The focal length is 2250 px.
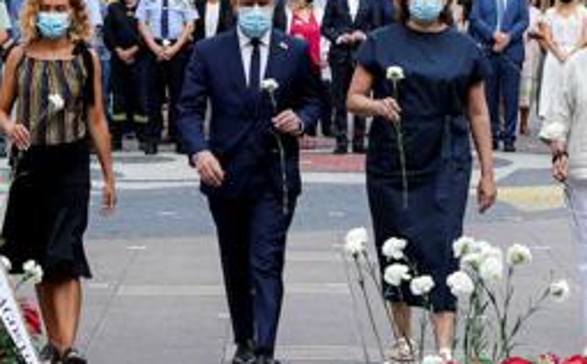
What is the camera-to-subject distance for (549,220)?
16.3 meters

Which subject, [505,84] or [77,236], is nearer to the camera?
[77,236]

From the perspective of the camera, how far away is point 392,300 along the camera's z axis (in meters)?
9.54

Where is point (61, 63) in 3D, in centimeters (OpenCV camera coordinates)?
(-102, -52, 989)

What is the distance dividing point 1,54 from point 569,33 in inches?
227

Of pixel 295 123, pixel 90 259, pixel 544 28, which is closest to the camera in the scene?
pixel 295 123

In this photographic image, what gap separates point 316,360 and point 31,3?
208 cm

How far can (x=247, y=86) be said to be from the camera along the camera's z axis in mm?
9517

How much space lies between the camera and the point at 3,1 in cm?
2312

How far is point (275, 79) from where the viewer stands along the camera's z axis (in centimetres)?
952

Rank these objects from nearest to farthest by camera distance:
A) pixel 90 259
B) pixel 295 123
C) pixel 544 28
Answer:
pixel 295 123 < pixel 90 259 < pixel 544 28

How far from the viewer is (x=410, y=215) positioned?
936cm

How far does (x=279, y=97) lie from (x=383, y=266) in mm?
951

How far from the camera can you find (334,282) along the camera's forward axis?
12957mm

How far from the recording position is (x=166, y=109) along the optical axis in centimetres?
2517

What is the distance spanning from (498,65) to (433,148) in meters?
13.5

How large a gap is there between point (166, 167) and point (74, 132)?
1134 cm

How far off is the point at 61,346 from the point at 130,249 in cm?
480

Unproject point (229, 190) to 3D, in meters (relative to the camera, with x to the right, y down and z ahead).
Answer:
(-0.27, 0.03, 9.44)

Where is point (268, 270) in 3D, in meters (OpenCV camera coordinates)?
(-0.11, 0.37, 9.41)

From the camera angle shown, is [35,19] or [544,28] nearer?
[35,19]

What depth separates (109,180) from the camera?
32.6 ft

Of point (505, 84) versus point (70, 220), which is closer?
point (70, 220)
